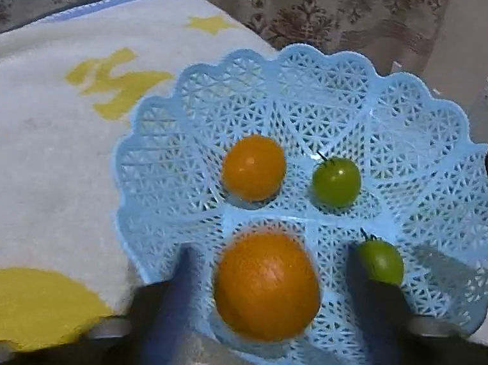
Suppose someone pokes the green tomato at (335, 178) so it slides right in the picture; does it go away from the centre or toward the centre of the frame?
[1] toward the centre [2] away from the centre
2
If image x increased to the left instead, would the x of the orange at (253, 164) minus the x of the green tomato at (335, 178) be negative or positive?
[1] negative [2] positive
2
